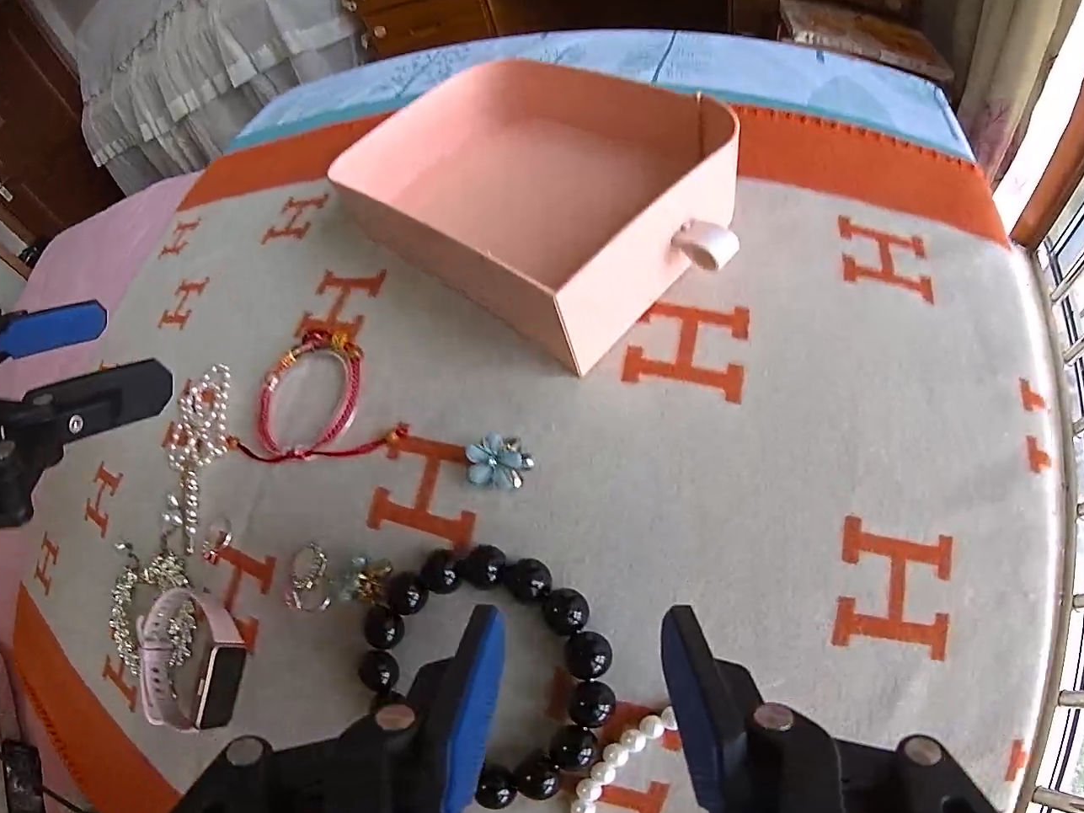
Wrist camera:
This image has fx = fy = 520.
The span of the blue flower brooch from edge to edge is 0.9 inches.
The Euclidean distance from the pink smartwatch at [189, 660] to the blue flower brooch at [497, 462] measures 7.2 inches.
From the viewpoint of this photo, the blue flower brooch is 6.9 inches away.
